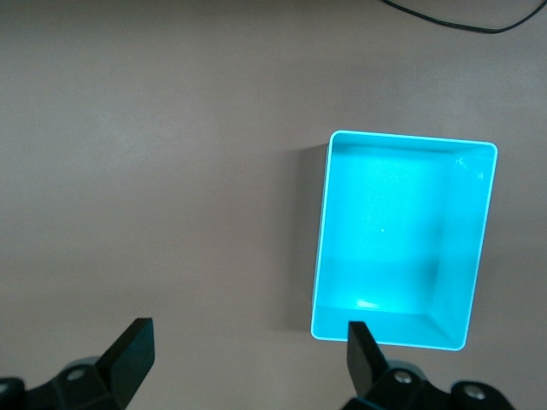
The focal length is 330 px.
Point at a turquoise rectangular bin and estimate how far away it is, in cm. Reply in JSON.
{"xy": [407, 198], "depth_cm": 57.7}
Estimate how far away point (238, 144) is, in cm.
57.5
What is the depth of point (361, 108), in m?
0.561
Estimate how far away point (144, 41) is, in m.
0.556
